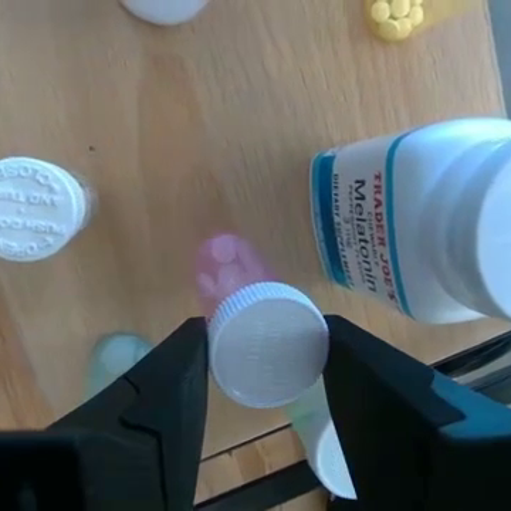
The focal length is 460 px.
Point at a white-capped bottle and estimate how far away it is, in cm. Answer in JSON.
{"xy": [23, 212], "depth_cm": 7.8}
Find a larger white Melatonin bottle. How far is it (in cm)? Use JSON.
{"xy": [474, 229], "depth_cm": 8.5}
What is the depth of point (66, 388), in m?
0.156
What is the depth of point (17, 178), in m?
0.077
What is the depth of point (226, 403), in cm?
17.0
